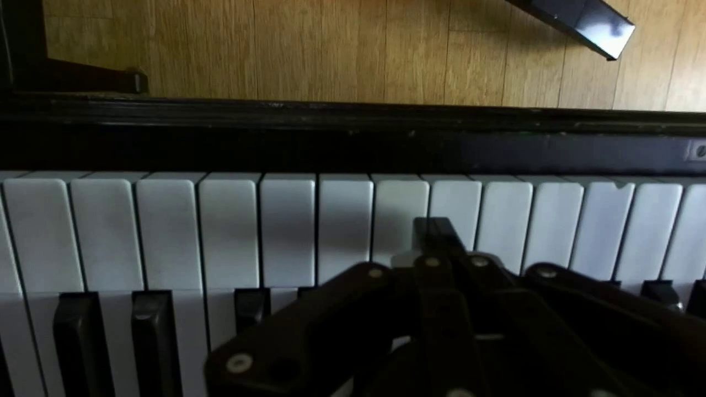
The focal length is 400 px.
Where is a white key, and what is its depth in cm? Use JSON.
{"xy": [344, 189], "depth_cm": 16.5}
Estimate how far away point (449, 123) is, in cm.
18.7
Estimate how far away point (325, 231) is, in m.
0.169
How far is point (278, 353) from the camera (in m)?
0.088
